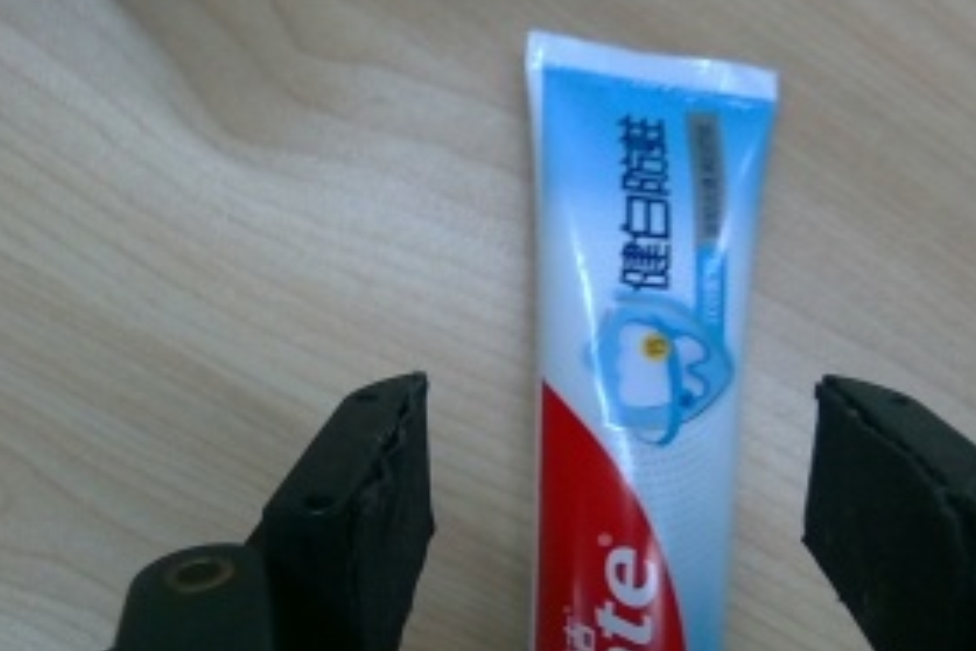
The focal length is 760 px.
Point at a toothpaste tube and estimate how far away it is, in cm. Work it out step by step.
Location: (652, 124)
Edges: (542, 416), (738, 417)
Size in pixels = sqrt((738 - 542)^2 + (417 - 416)^2) = 196 px
Actual size: about 4.1 cm
Distance from the camera = focal length * actual size / size in pixels = 760 * 4.1 / 196 = 15.9 cm
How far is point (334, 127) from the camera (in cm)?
17.2
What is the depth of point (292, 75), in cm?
17.2
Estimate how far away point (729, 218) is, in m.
0.16
